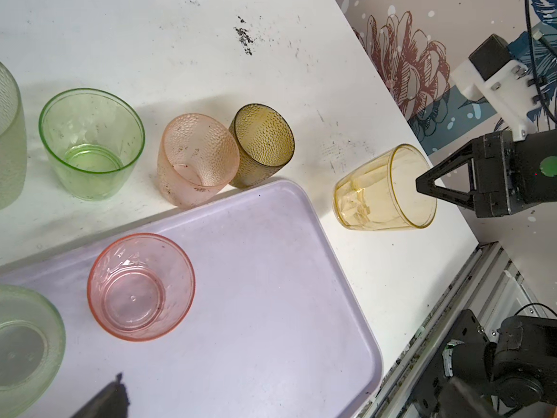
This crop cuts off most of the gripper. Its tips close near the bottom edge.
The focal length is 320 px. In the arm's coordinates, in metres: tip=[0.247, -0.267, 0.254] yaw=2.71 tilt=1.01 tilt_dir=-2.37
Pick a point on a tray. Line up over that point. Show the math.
Tray: at (248, 387)
Spot straight below the gripper: (144, 385)
Offset right in the picture ≈ 0.099 m
Offset up in the picture ≈ -0.002 m
Picture right, in the arm's axes = (cos(yaw), sin(yaw)) = (cos(2.71), sin(2.71)) = (-0.908, 0.418)
Picture up, in the arm's axes = (-sin(yaw), cos(yaw)) = (-0.418, -0.908)
Move = offset right × picture right + offset up × picture up = 0.099 × (-0.908, 0.418) + (-0.002) × (-0.418, -0.908) = (-0.089, 0.043) m
Target = tip + move = (0.247, -0.267) + (-0.089, 0.043) = (0.158, -0.224) m
Distance to move = √((-0.089)² + 0.043²) = 0.099 m
Lined up before the move (within 0.02 m)? 0.099 ≥ 0.02, so no
